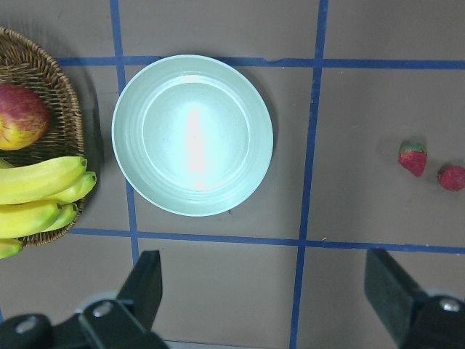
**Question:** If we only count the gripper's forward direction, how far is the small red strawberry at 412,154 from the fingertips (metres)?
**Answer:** Estimated 0.249 metres.

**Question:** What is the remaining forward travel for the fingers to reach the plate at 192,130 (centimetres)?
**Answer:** That'd be 27.9 centimetres.

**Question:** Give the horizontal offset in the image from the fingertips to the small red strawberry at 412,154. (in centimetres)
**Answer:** I'd say 18.6 centimetres right.

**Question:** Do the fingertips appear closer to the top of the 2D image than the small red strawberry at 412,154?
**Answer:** No.

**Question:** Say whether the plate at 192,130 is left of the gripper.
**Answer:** yes

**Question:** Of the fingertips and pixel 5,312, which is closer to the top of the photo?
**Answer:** The fingertips are nearer the top of the photo than pixel 5,312.

